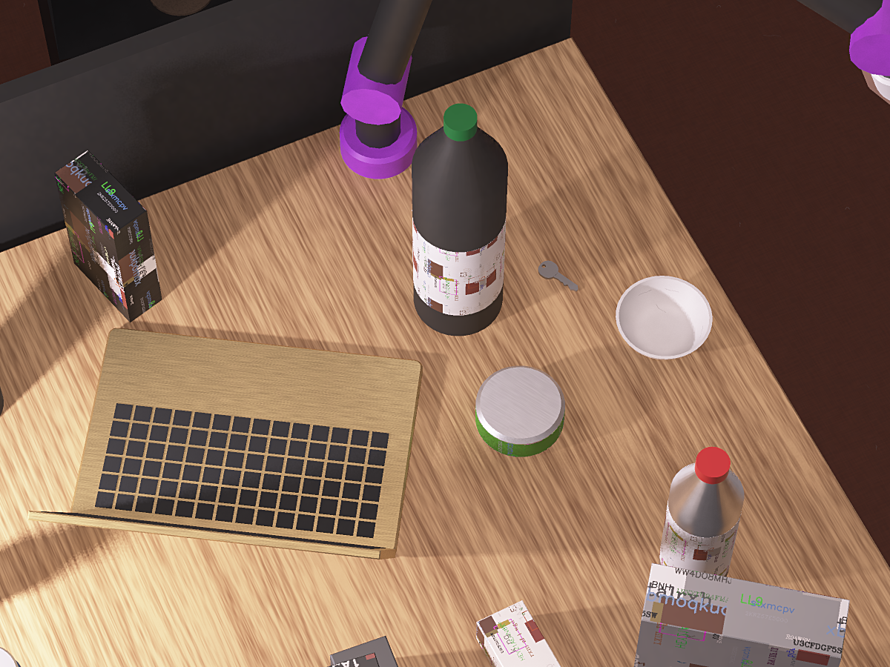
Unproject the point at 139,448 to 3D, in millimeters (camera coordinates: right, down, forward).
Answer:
(-290, 109, 2574)

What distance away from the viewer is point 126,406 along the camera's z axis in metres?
2.596

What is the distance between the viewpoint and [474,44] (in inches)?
110.51

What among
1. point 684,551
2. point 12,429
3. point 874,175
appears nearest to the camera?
point 684,551

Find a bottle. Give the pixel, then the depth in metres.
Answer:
[459, 225], 2.477 metres

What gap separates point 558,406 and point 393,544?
0.206 meters

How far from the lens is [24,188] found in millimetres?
2669

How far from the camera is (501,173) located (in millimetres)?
2459

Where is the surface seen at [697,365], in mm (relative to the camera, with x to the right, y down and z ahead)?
(245, 31, 2635)

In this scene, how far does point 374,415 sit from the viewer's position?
2593 millimetres

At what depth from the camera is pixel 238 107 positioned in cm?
271.6

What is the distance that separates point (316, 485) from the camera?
255.4cm

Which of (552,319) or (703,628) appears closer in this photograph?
(703,628)

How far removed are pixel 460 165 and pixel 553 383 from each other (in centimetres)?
26.8

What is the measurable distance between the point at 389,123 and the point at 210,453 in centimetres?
38.0

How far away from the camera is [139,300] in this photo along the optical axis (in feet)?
8.656

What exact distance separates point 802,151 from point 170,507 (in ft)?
5.134

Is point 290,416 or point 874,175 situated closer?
point 290,416
